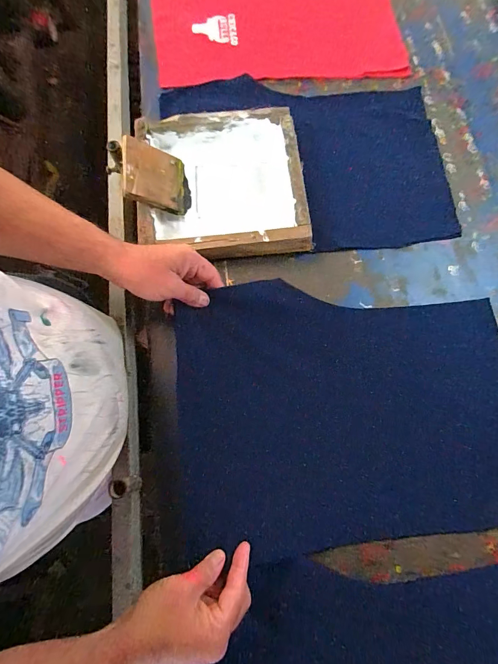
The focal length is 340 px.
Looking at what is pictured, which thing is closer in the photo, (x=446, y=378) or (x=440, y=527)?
(x=440, y=527)

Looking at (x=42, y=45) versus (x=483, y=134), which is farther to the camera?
(x=42, y=45)

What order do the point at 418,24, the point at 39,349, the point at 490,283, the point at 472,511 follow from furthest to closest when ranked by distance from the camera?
1. the point at 418,24
2. the point at 490,283
3. the point at 472,511
4. the point at 39,349

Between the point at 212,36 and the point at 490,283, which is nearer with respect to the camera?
the point at 490,283

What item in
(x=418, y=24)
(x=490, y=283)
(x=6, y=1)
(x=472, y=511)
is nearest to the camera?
(x=472, y=511)

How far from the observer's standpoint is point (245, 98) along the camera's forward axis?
2.061ft

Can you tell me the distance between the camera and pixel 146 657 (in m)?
0.316

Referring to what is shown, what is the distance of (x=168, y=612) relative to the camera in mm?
330

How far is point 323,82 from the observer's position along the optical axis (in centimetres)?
64.6

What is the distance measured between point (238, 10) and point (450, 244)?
2.121 ft

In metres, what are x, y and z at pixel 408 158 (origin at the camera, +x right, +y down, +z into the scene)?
(0.284, -0.309, 0.608)

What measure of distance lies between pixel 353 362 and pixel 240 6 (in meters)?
0.770

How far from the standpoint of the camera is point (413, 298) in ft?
1.747

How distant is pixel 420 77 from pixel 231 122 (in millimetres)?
396

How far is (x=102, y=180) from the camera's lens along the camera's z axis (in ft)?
5.864

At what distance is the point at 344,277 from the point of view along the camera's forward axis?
53.8cm

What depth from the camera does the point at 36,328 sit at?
0.339 metres

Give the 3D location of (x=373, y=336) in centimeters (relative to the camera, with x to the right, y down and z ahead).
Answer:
(18.6, 0.7, 51.1)

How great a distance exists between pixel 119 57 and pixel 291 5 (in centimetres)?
36.8

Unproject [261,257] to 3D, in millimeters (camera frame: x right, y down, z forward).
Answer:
(20, -120, 546)

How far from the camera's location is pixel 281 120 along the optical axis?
0.558 m

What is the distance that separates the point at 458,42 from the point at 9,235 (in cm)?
88.3

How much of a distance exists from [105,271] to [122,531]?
33.9cm
